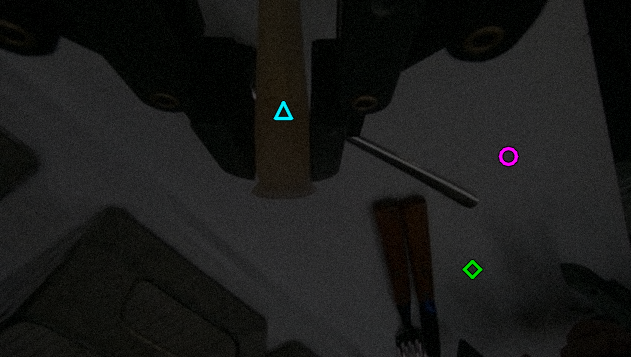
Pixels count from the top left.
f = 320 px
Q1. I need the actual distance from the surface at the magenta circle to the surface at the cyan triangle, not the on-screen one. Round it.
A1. 7 in

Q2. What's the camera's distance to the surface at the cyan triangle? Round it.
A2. 3 in

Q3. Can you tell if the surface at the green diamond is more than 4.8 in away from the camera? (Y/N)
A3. Y

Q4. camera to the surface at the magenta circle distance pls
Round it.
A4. 8 in

